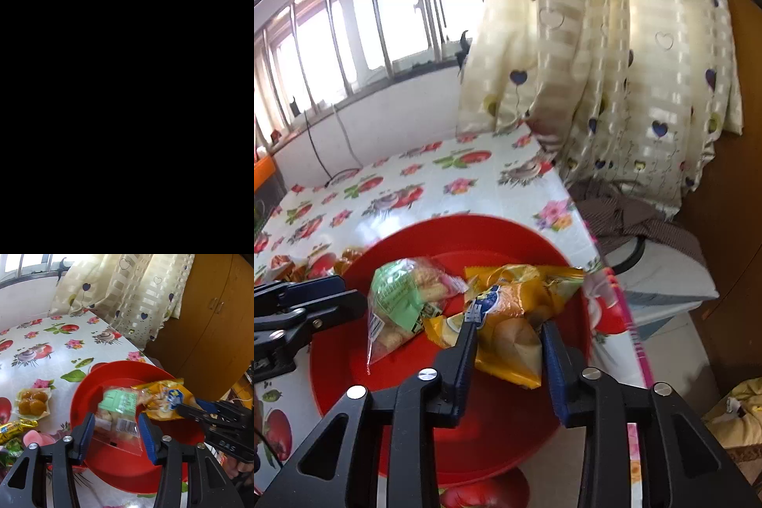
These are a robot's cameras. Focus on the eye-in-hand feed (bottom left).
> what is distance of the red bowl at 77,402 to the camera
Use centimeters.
It's about 15.3 cm away.
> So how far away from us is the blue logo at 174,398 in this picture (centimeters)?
Somewhere near 16.4 cm.
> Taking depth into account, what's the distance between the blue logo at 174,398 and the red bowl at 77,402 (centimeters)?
It comes to 13.8 cm.
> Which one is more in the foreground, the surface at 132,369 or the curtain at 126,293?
It's the surface at 132,369.
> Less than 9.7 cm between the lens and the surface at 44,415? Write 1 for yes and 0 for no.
0
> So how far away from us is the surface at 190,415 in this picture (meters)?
0.142 m or so.
